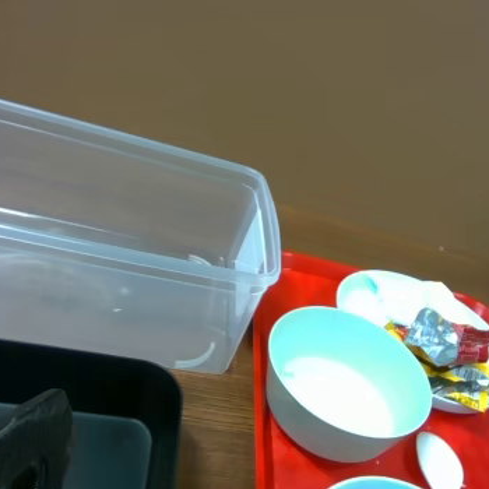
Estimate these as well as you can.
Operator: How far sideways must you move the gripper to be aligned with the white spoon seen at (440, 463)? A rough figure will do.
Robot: Around 10 cm to the right.
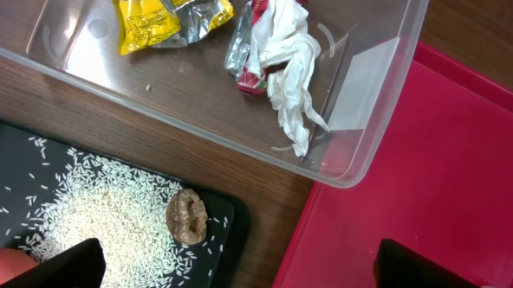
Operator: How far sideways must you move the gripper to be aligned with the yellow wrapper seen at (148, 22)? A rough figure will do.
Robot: Around 8 cm to the left.
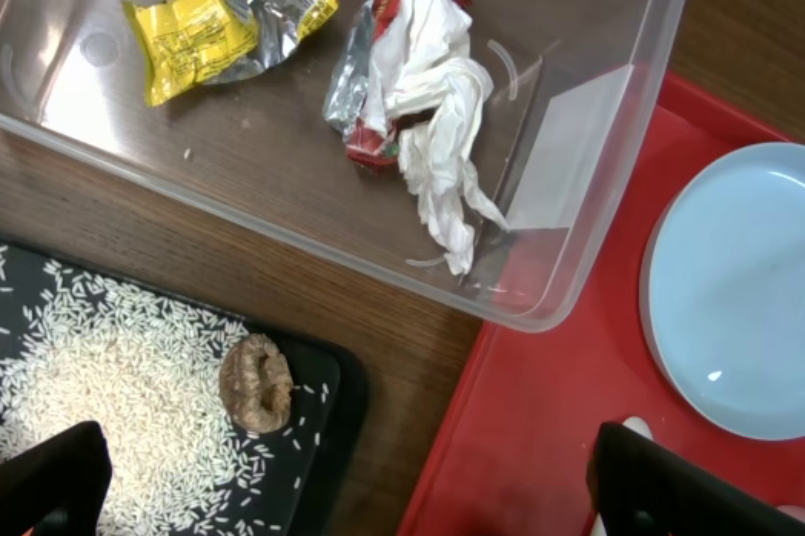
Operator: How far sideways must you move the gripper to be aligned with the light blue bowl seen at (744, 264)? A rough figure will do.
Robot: Around 26 cm to the right.
